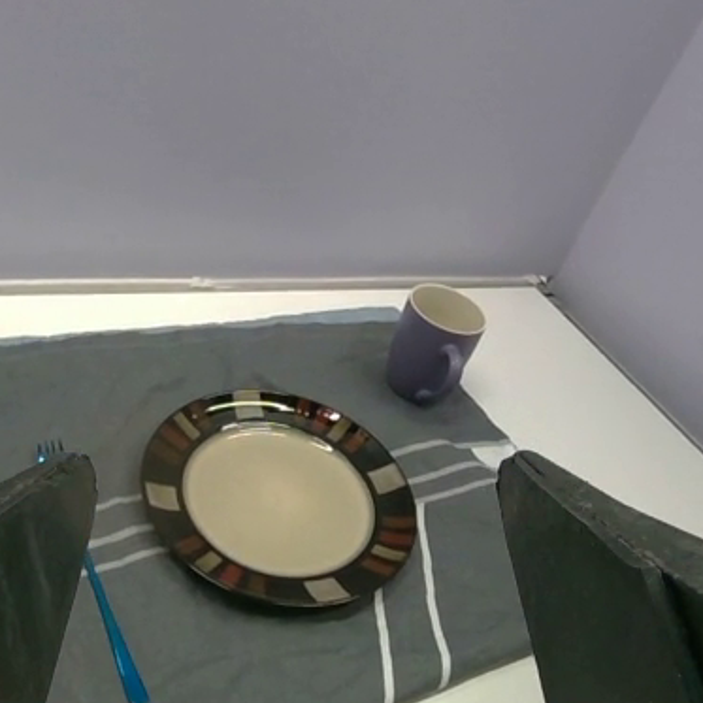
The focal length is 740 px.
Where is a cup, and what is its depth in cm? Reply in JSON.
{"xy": [440, 330], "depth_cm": 69.2}
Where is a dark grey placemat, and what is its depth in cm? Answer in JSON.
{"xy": [251, 688], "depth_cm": 47.0}
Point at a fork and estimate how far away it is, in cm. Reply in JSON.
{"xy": [134, 688], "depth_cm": 44.7}
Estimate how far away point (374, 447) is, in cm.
65.7
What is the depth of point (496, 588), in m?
0.595
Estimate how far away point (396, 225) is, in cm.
90.1
